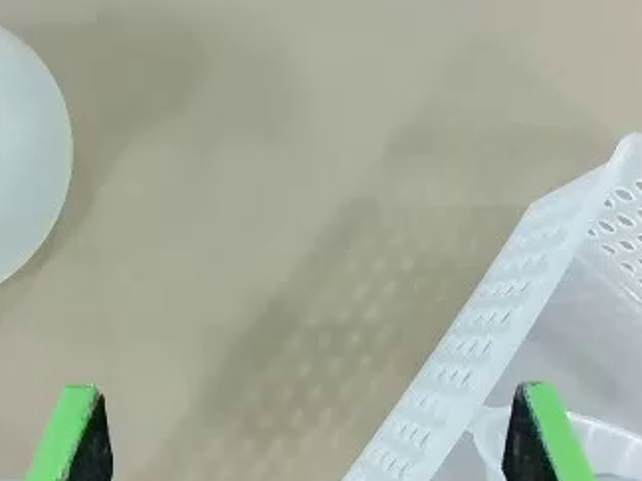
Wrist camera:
1. Estimate how far from the lens the surface at (254, 289) is. [cm]
26.3 cm
2. How far from the camera would you say the surface at (583, 167) is? [cm]
30.0 cm
3. Compute the depth of the surface at (452, 185) in camera coordinates. [cm]
28.4 cm
4. What's the straight distance from the surface at (254, 289) over to the surface at (452, 185)? [cm]
9.0 cm
5. Could you estimate how far the surface at (335, 252) is from the camera? [cm]
27.1 cm
6. What's the z-distance of the surface at (434, 311) from the camera? [cm]
27.8 cm
7. How far do you reckon the surface at (228, 135) is from the surface at (583, 167)? [cm]
15.5 cm
8. Can you tell how far the surface at (228, 135) is from the camera? [cm]
26.5 cm
